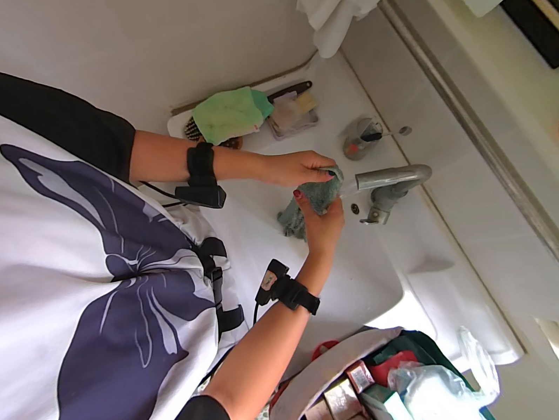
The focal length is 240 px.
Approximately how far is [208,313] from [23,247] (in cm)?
20.9

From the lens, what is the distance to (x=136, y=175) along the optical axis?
35.7 cm

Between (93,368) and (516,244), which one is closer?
(93,368)

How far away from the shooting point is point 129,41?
40.5 centimetres

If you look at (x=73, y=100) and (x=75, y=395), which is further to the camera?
(x=73, y=100)

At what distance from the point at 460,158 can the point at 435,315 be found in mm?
335

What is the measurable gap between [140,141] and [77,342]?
26.0 centimetres

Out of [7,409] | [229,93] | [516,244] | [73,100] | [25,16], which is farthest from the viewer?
[229,93]

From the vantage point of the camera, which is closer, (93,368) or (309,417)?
(93,368)

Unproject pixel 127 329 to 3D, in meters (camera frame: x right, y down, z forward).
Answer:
(-0.121, 0.095, 0.195)

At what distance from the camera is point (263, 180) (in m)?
0.37

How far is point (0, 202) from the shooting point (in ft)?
0.50

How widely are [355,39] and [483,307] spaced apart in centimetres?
64.3

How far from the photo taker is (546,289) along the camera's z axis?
1.294ft

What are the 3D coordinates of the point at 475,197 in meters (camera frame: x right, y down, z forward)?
(0.365, -0.023, 0.455)

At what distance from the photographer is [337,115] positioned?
0.65 metres

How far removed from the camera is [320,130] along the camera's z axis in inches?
26.19

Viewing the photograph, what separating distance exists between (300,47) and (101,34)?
397 mm

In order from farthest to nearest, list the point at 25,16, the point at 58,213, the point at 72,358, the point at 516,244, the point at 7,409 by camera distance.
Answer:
the point at 516,244 > the point at 25,16 > the point at 58,213 > the point at 72,358 > the point at 7,409

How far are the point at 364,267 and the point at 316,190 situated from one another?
0.35 meters

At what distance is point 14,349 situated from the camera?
0.14 m

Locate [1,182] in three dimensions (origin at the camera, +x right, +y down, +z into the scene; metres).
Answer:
(-0.181, -0.018, 0.159)

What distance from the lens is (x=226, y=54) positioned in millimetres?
524
